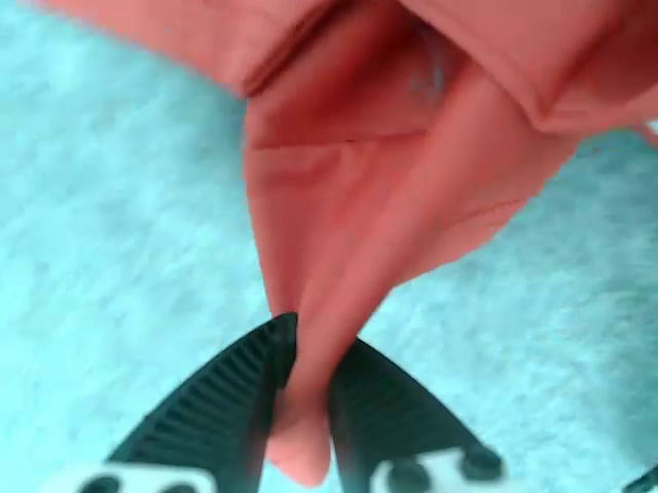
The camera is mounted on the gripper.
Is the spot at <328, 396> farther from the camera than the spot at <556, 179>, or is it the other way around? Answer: The spot at <556, 179> is further.
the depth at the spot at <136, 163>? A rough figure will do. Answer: Approximately 0.16 meters.
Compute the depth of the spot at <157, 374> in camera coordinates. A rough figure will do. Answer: Maybe 0.19 meters.
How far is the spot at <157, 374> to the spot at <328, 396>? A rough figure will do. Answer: About 0.11 meters, straight-line.
